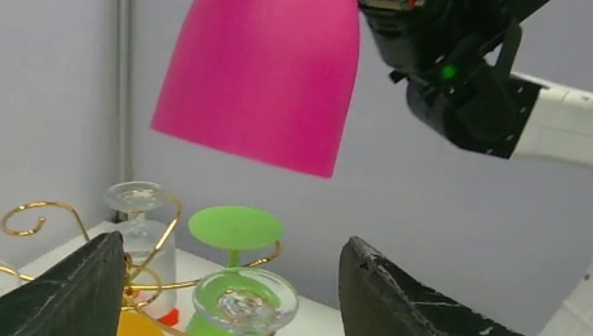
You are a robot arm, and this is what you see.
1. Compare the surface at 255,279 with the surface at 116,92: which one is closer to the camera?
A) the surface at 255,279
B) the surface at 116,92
A)
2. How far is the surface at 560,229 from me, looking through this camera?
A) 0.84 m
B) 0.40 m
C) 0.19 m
A)
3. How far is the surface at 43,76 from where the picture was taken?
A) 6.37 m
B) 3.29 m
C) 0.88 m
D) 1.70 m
C)
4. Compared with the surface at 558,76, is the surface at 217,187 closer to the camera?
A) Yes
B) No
B)
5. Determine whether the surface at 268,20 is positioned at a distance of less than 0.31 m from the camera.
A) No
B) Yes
B)
